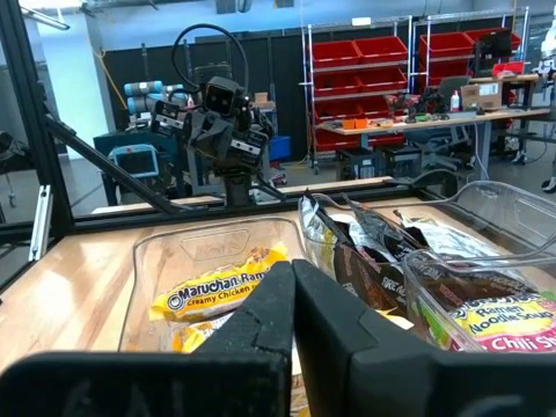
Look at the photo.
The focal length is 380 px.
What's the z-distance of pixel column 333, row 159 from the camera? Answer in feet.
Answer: 15.6
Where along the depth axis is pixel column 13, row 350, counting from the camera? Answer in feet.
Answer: 1.3
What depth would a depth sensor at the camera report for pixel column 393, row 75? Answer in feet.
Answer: 15.2
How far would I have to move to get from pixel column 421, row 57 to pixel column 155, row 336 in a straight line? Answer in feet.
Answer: 16.6
